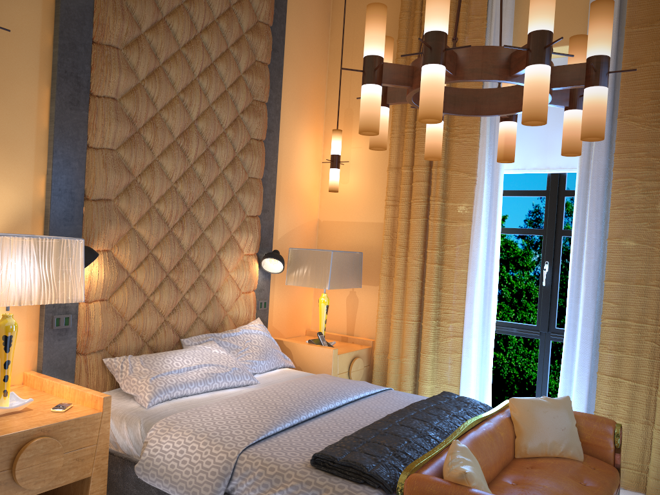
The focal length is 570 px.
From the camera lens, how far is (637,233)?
12.1ft

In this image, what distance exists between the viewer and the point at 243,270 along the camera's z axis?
14.1ft

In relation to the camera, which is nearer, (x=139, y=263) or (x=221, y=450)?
(x=221, y=450)

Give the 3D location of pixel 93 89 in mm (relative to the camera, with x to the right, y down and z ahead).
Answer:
(-1329, -954, 3215)

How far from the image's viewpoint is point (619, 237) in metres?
3.75

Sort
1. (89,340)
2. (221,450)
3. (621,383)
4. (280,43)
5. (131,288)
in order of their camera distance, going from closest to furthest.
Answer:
(221,450) → (89,340) → (131,288) → (621,383) → (280,43)

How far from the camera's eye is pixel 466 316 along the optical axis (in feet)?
14.1

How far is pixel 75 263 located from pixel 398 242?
2.59m

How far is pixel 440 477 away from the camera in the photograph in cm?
234

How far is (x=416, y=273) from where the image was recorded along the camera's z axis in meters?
4.47

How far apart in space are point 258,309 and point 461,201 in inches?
70.6

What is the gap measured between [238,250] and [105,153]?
126 centimetres

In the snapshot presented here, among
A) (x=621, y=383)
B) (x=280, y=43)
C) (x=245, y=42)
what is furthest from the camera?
(x=280, y=43)

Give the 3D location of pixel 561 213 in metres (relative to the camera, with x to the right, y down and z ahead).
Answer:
(1.75, -0.35, 4.33)

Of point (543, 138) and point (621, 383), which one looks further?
point (543, 138)

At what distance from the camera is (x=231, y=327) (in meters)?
4.23

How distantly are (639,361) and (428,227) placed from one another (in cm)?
170

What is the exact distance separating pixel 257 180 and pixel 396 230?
3.91ft

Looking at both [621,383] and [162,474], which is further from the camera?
[621,383]

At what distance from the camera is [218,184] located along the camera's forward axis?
403cm

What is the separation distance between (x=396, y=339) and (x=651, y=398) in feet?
5.88

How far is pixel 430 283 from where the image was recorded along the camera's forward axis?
14.5 feet

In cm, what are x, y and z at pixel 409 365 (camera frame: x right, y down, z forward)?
(62, 83, 449)
